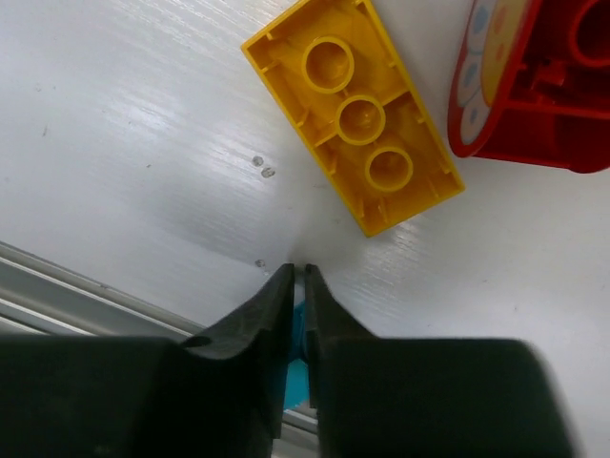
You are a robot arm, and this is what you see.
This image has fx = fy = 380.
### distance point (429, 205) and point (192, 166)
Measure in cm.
8 centimetres

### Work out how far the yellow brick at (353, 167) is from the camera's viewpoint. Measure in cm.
11 centimetres

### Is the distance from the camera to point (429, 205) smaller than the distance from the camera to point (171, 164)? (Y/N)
Y

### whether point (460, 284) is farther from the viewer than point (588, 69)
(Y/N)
Y

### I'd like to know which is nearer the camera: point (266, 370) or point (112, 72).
Point (266, 370)

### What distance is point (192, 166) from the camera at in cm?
13 centimetres

